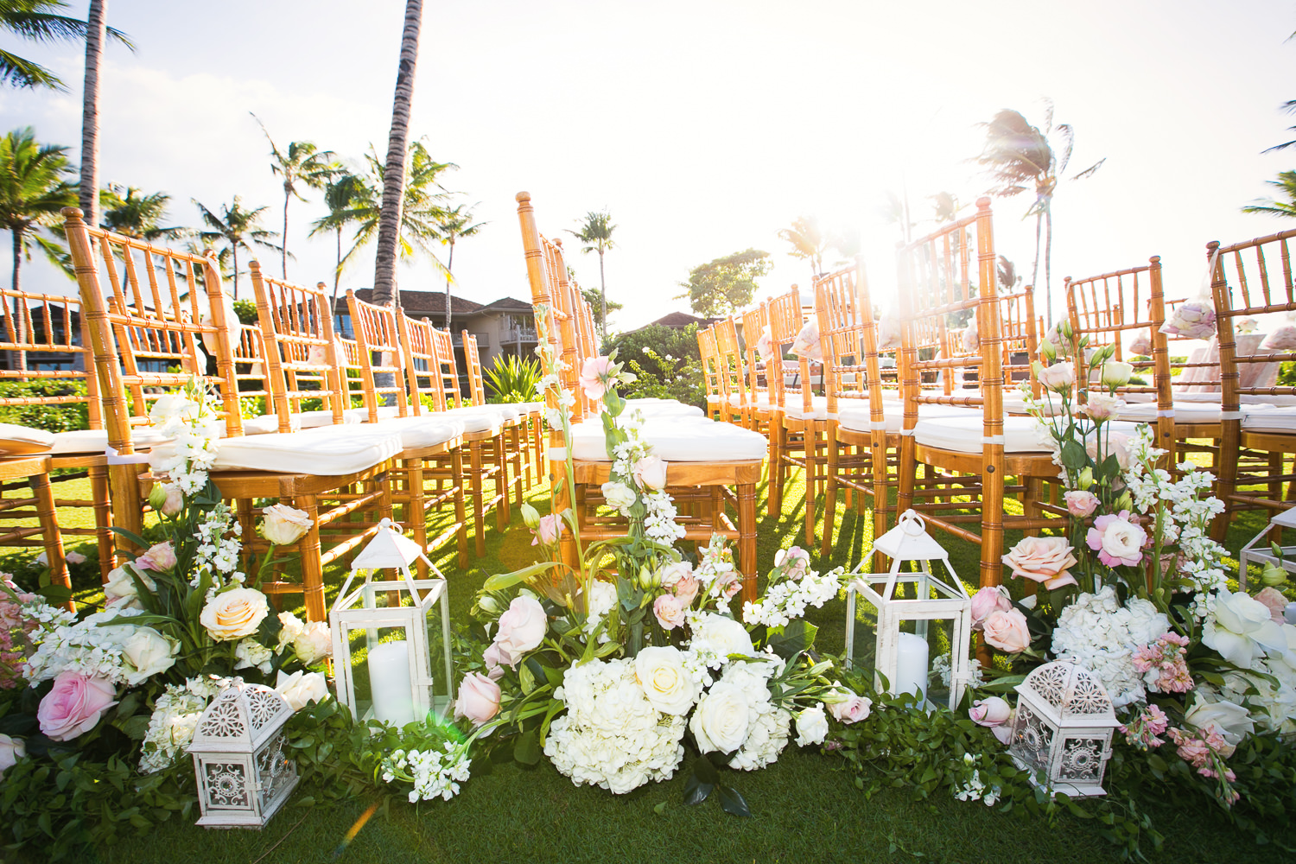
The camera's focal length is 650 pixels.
### would the white pillar candle seen at (x=390, y=682) be more than 2 in across
Reply YES or NO.
YES

### Work out how far the white seat cushion seen at (x=678, y=441) is from the camera's viewpoint. (in inches) Round it.
about 50 in

### I need to know which is larger in reality, the white seat cushion seen at (x=678, y=441) or the white pillar candle seen at (x=390, y=682).
the white seat cushion

